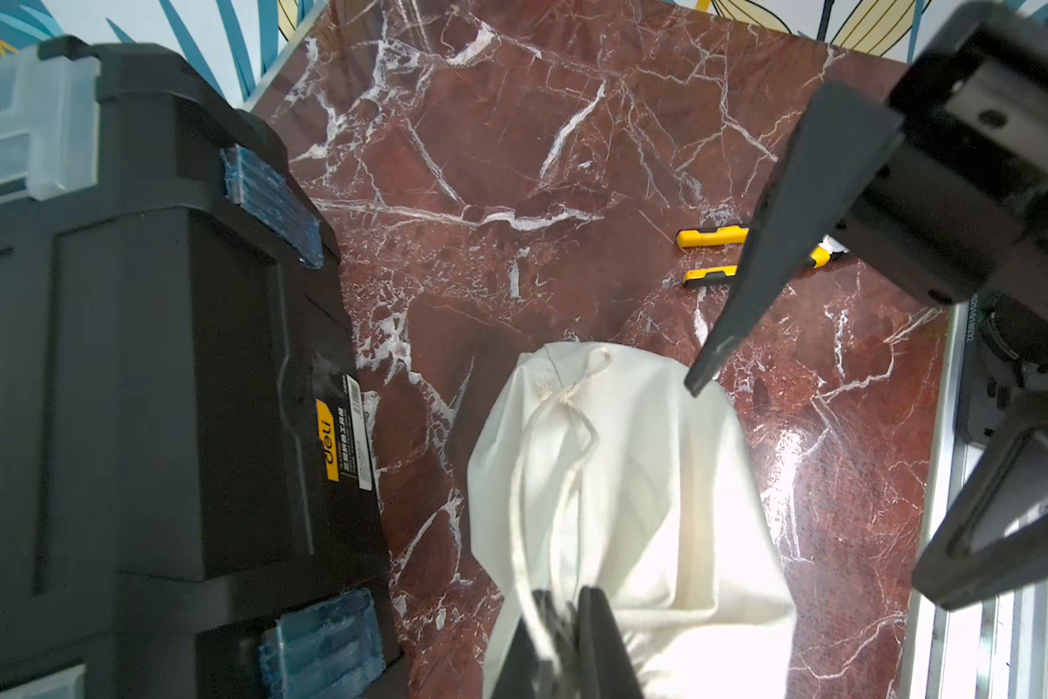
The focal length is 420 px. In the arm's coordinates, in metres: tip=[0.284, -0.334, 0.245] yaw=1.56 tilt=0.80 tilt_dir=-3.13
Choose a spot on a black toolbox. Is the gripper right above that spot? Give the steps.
Black toolbox: at (166, 517)
Where the gripper would land: (573, 547)
Gap right in the image ~ -0.156 m
Gap up in the image ~ 0.019 m
Image right, in the arm's axes = (cos(yaw), sin(yaw)) = (cos(1.56), sin(1.56)) = (0.011, 1.000)
Image up, in the arm's axes = (-sin(yaw), cos(yaw)) = (-1.000, 0.011)
Move = gap right * image right + gap up * image up = -0.156 * (0.011, 1.000) + 0.019 * (-1.000, 0.011) = (-0.021, -0.156) m
Target = tip + move = (0.284, -0.334) + (-0.021, -0.156) = (0.263, -0.490) m
Length of the move = sqrt((-0.021)**2 + (-0.156)**2) = 0.157 m
Lined up (within 0.02 m)? 0.157 >= 0.02, so no
